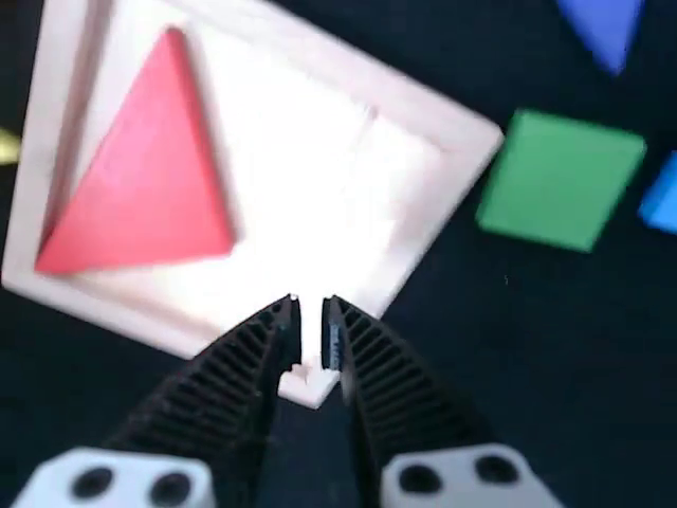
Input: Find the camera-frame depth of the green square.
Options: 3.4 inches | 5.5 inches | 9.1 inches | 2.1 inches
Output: 5.5 inches
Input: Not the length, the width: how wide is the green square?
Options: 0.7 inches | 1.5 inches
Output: 1.5 inches
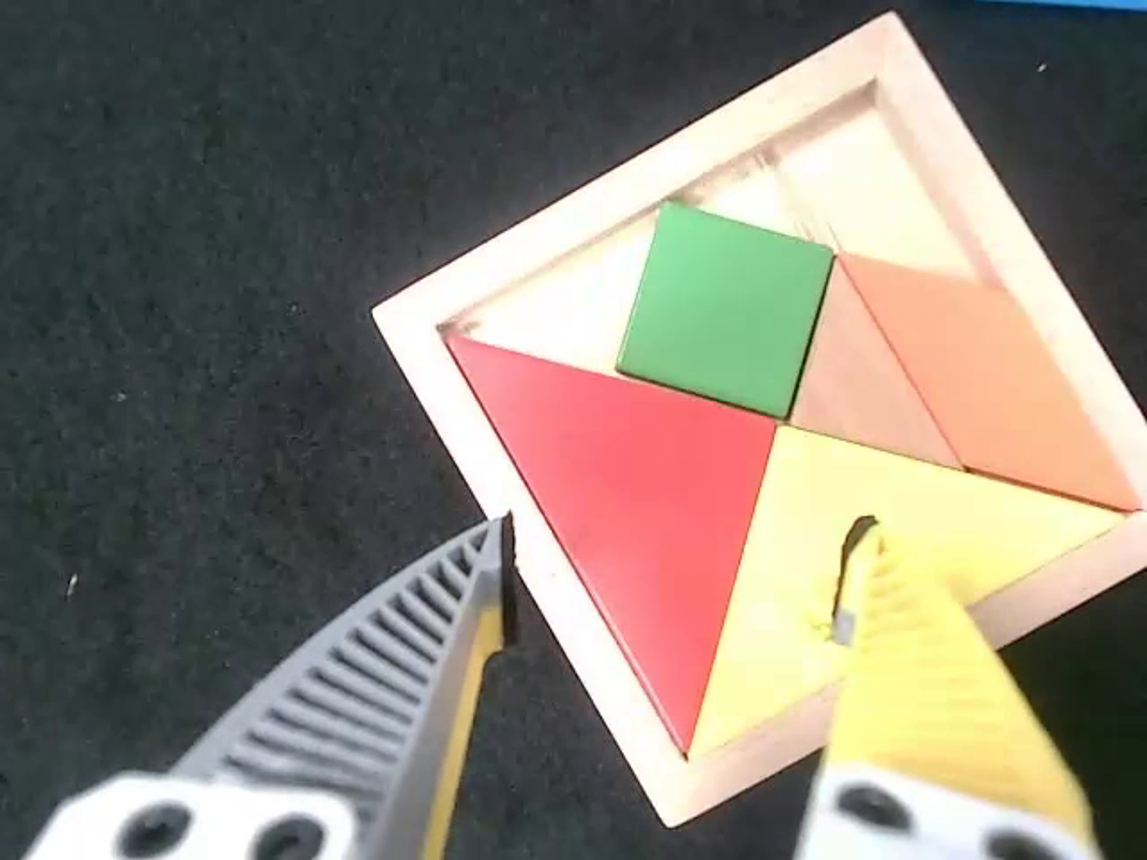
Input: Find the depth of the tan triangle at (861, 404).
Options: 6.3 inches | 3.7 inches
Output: 6.3 inches
